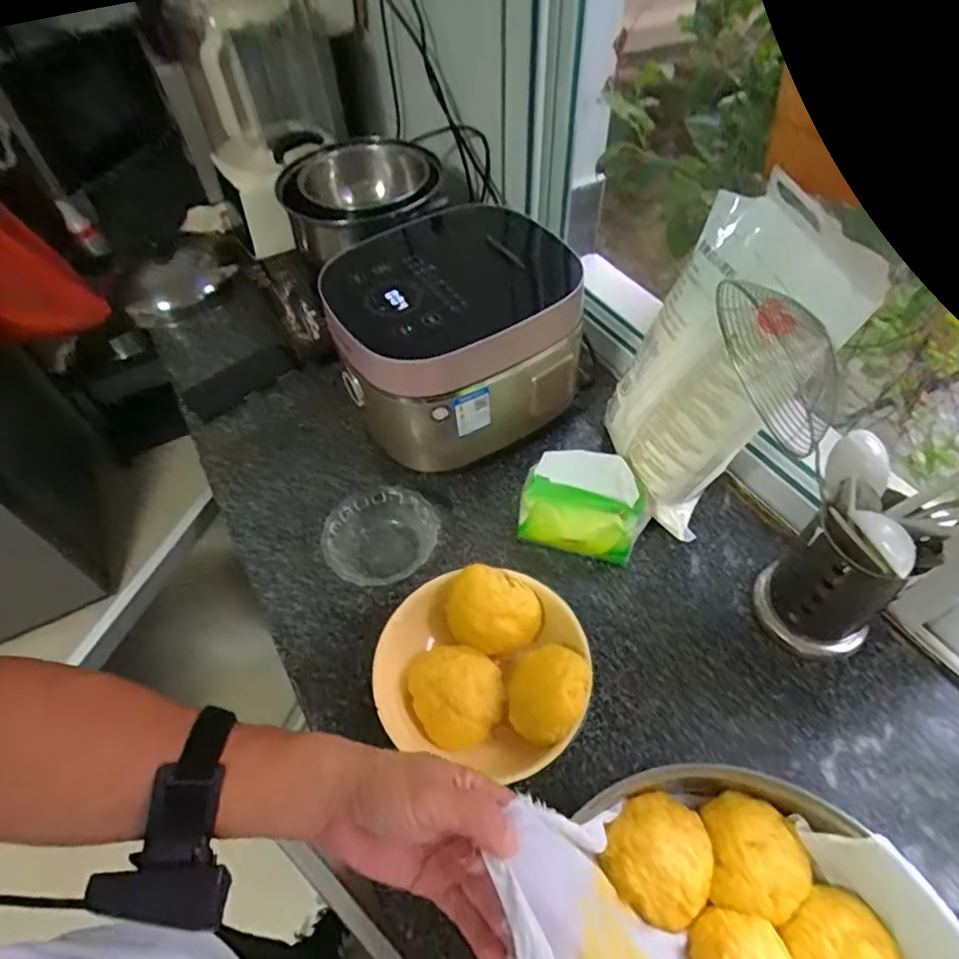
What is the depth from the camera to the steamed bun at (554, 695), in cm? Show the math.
Opposite edges: (549, 644), (549, 747)
Physical span across the line of sight ≈ 9.8 cm
Span in the image = 747 - 644 = 103 px
Focal length ≈ 580 px
Depth = focal length × physical span / span in the image = 580 × 9.8 / 103 = 55.2 cm
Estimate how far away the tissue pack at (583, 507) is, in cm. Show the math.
Opposite edges: (523, 486), (650, 518)
Physical span across the line of sight ≈ 15.6 cm
Span in the image = √((650 - 523)² + (518 - 486)²) = 131 px
Depth = focal length × physical span / span in the image = 580 × 15.6 / 131 = 69.1 cm
